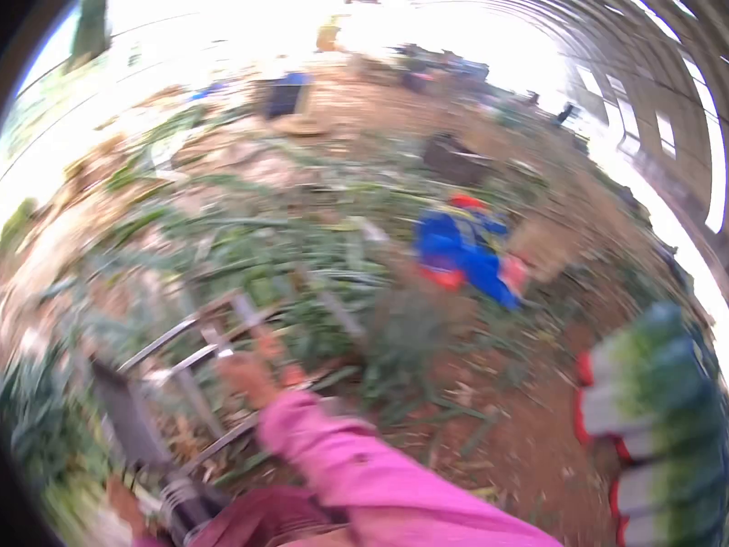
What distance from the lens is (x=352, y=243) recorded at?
1232 millimetres

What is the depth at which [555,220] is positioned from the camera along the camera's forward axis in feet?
6.006

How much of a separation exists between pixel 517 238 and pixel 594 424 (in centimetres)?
121.2

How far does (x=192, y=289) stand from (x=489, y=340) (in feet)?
4.033

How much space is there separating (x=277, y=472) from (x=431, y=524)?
64.3cm

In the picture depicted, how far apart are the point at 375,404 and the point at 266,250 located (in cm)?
68.8

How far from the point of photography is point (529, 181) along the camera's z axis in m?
2.299

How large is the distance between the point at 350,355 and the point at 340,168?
116.4cm

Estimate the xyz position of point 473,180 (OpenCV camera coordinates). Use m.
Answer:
(0.801, -0.709, 1.926)

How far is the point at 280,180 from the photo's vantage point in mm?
1408

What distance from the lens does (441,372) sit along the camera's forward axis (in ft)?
3.160

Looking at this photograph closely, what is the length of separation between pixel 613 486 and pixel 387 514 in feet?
4.861

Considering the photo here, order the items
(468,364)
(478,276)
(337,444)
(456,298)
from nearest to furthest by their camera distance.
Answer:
(337,444) → (468,364) → (456,298) → (478,276)

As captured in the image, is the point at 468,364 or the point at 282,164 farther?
the point at 282,164

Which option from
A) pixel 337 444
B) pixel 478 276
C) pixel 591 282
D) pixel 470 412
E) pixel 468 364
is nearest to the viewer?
pixel 337 444

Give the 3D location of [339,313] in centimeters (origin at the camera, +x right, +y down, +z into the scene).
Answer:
(-7.6, 11.8, 83.0)

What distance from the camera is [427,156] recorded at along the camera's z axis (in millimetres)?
1952

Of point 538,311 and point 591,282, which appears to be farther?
point 591,282

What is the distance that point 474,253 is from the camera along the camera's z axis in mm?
1322

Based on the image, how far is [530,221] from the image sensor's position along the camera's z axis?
171.2 cm

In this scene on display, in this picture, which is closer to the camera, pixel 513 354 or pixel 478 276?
pixel 513 354

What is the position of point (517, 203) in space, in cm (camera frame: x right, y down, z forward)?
(113.5, -54.4, 183.9)

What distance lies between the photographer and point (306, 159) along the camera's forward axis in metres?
1.541
